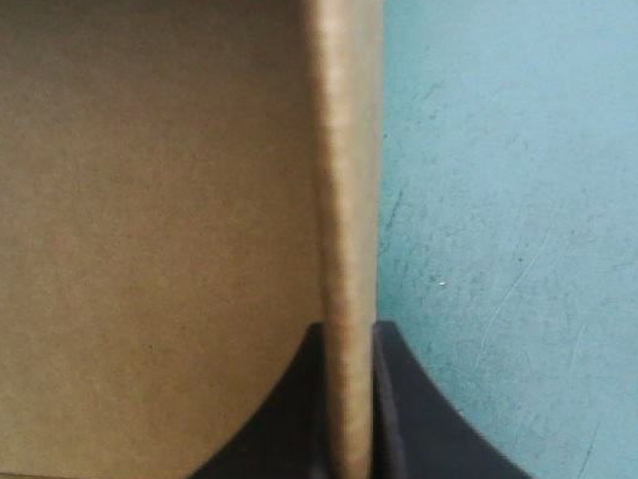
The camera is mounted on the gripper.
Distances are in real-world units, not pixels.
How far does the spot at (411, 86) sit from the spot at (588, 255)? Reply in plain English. Looks like 5.9 inches.
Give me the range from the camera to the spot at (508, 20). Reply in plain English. The spot at (508, 20) sits about 15.2 inches away.
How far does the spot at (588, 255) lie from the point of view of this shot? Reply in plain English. It's 13.6 inches away.
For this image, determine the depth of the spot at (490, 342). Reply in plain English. Its depth is about 13.5 inches.
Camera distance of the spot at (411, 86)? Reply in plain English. It's roughly 15.2 inches from the lens.
